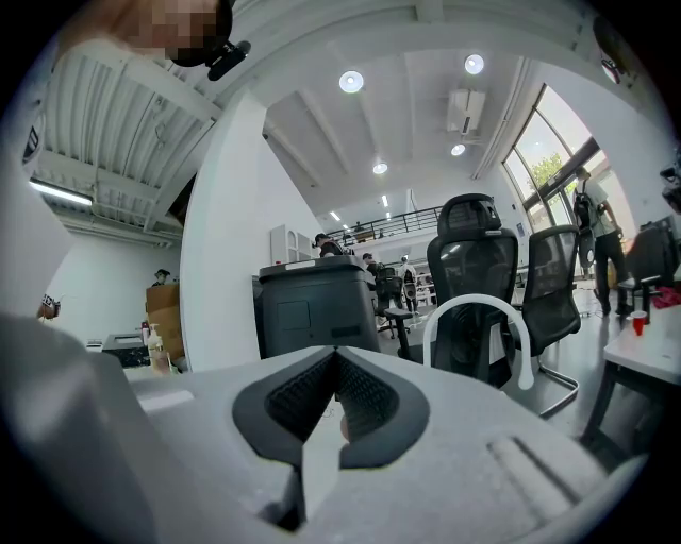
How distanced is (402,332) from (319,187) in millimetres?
6397

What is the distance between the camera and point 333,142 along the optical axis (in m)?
4.289

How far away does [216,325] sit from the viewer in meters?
0.481

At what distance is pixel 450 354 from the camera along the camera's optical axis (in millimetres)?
519

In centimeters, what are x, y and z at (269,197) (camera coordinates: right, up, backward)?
(-106.7, 110.9, -222.7)

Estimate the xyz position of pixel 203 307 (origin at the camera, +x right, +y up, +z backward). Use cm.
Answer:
(-47.1, -13.3, -45.3)

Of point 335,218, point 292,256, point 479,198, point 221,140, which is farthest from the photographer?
point 335,218

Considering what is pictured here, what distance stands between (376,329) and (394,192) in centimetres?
592.2

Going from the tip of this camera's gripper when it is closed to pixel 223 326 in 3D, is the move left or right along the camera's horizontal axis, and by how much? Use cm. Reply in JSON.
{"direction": "left", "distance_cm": 42.5}

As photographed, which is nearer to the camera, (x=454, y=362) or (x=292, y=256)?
(x=454, y=362)

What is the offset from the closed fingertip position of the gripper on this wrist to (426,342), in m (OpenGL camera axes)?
(0.196, -0.107, -0.201)

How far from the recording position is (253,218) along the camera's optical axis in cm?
73.4

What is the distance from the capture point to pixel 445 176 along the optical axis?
4.605m

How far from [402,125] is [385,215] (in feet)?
10.668

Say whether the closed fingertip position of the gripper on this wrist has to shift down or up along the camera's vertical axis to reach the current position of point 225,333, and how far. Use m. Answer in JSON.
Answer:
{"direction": "down", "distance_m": 0.187}

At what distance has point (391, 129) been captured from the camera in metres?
3.720

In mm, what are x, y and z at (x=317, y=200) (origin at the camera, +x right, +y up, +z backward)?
(-896, 2839, -6253)

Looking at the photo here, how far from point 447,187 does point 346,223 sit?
4149 millimetres

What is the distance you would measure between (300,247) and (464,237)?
7.011 feet

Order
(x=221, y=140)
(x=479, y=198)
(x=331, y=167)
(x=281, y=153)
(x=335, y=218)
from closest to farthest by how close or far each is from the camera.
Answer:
(x=479, y=198)
(x=221, y=140)
(x=281, y=153)
(x=331, y=167)
(x=335, y=218)

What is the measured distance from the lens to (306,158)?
4.810m

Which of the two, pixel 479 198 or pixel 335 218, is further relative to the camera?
pixel 335 218

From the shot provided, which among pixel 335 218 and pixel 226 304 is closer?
pixel 226 304

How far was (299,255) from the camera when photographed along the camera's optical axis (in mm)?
2285

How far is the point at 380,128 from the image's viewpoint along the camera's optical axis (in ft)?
12.245

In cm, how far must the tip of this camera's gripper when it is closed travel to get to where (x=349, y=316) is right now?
57.3

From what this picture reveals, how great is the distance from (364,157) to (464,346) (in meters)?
5.983
